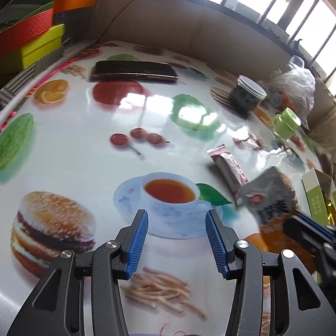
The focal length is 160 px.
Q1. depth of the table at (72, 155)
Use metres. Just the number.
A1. 0.15

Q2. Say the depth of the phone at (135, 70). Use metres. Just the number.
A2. 0.25

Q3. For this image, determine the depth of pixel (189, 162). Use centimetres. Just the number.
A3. 18

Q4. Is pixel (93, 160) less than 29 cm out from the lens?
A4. yes

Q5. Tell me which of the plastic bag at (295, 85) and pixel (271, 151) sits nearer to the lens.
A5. pixel (271, 151)

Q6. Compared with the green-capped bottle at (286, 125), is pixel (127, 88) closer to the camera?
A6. yes

